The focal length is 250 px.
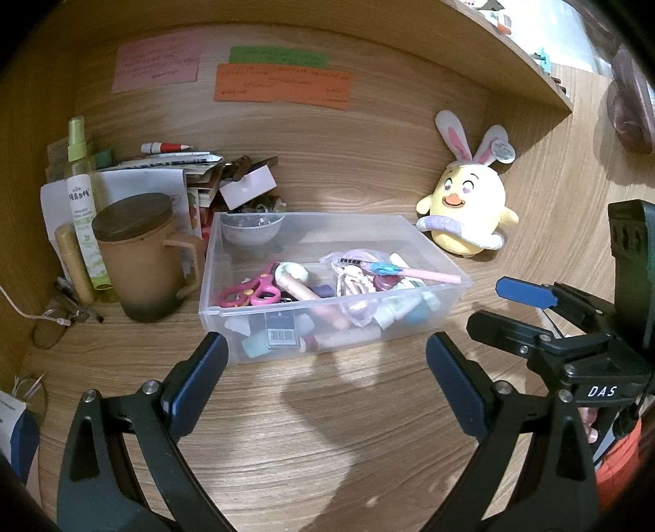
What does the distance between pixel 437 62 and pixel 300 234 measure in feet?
1.302

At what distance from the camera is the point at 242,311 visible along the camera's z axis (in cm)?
16.0

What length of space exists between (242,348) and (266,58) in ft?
1.226

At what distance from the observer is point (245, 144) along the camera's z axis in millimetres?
334

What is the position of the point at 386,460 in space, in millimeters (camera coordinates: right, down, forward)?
(45, 149, 145)

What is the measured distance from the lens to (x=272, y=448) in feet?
0.480

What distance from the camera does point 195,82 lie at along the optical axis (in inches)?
9.88

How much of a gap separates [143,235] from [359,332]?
209 millimetres

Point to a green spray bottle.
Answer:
[82,197]

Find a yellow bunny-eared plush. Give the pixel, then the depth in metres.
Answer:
(471, 213), 0.364 metres

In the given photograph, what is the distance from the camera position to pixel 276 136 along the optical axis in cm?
34.2

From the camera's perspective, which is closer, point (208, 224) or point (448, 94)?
point (208, 224)

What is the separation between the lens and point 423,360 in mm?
233

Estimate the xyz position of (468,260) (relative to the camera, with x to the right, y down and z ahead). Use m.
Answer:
(0.269, -0.008, 0.427)

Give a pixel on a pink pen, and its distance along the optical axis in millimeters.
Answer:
[426,275], 239 millimeters

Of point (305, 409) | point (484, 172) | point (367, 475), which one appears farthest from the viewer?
point (484, 172)

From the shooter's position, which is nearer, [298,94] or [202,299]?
[202,299]

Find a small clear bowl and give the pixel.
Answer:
[252,231]

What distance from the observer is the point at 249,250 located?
0.310m

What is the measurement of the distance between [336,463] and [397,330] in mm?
144

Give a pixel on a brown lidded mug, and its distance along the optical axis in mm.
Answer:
(141, 262), 177 mm

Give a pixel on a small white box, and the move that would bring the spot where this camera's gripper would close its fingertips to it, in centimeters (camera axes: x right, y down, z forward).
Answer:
(246, 186), offset (-10.5, -13.7, 17.4)

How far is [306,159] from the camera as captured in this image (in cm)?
37.8
